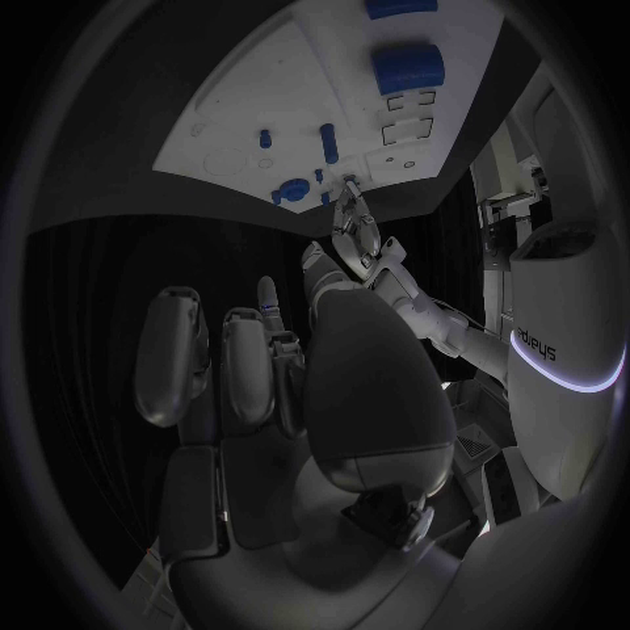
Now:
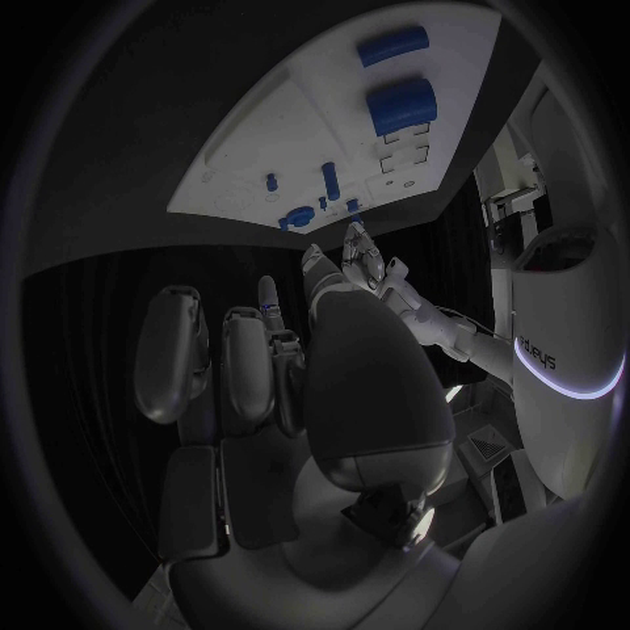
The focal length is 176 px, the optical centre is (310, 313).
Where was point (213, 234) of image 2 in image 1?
[201, 203]
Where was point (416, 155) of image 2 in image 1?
[420, 128]
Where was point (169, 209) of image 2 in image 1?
[156, 167]
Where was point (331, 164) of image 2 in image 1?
[330, 126]
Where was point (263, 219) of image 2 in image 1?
[255, 190]
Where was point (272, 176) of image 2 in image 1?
[266, 132]
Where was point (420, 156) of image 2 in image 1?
[423, 130]
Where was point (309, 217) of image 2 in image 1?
[303, 191]
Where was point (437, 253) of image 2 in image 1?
[431, 250]
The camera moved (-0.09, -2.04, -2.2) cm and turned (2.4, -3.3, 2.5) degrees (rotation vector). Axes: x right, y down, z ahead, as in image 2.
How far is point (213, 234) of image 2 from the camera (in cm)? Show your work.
Match in image 1: (201, 203)
Lens distortion: too large to triangulate
Estimated depth ≈ 33.1 cm
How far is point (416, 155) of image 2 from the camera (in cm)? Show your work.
Match in image 1: (420, 128)
Lens distortion: too large to triangulate
Estimated depth ≈ 16.9 cm
